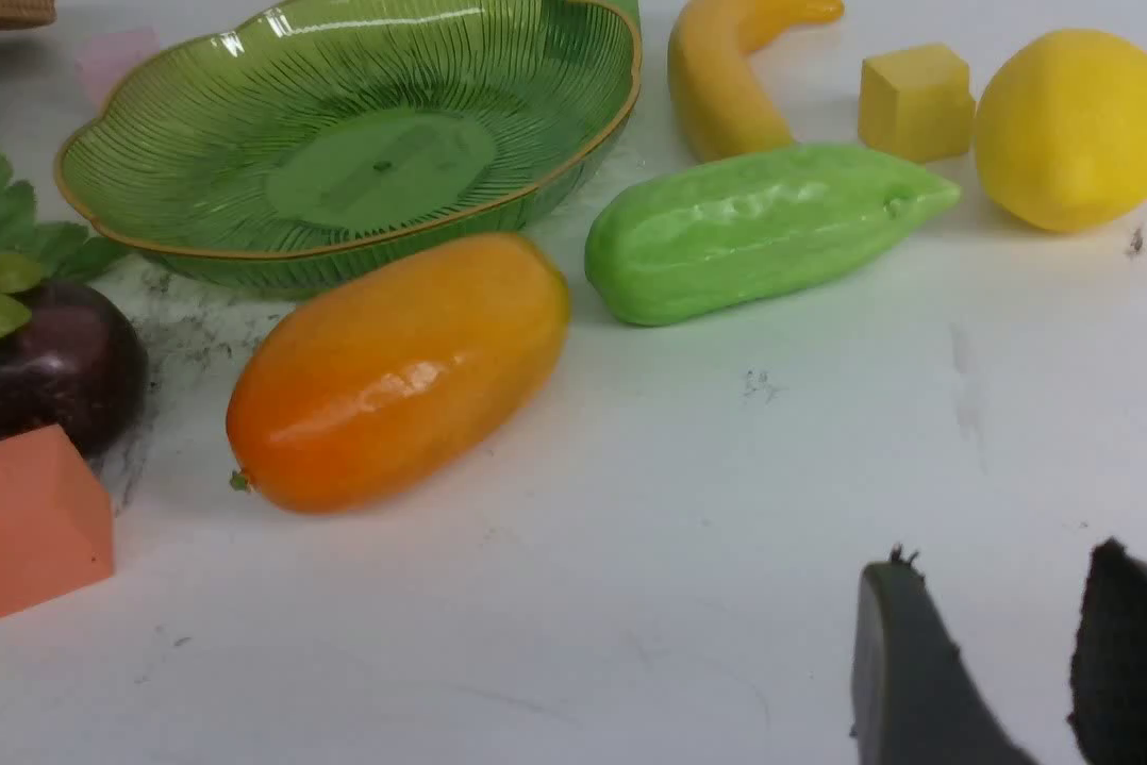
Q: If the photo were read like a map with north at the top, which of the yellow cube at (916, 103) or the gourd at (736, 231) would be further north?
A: The yellow cube.
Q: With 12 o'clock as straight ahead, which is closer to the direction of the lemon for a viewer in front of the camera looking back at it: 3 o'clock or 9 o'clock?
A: 9 o'clock.
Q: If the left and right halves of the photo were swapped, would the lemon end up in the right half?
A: No.
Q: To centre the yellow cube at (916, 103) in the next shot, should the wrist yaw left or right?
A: Right.
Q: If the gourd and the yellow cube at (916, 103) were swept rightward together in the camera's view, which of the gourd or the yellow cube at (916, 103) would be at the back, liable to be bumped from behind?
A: The gourd.
